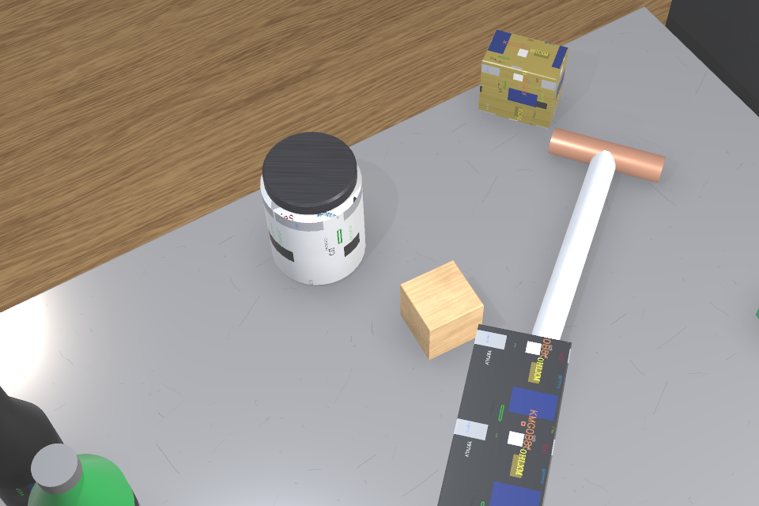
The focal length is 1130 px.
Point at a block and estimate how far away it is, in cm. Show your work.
Position in the image: (440, 309)
Endpoints: (424, 273), (459, 345)
Span in the image = sqrt((459 - 424)^2 + (345 - 273)^2) = 80 px
Physical span ≈ 7.2 cm
Distance = focal length * physical span / span in the image = 1130 * 7.2 / 80 = 101.7 cm
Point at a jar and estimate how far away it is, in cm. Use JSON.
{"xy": [314, 207], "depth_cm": 94.2}
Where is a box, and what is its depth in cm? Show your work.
Position in the image: (522, 78)
Endpoints: (481, 69), (561, 89)
Span in the image = sqrt((561 - 481)^2 + (89 - 69)^2) = 82 px
Physical span ≈ 8.1 cm
Distance = focal length * physical span / span in the image = 1130 * 8.1 / 82 = 111.6 cm
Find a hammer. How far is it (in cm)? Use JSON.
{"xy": [586, 215], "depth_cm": 105.0}
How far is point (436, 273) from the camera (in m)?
0.985
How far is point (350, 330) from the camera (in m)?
1.016
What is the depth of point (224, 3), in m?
2.272
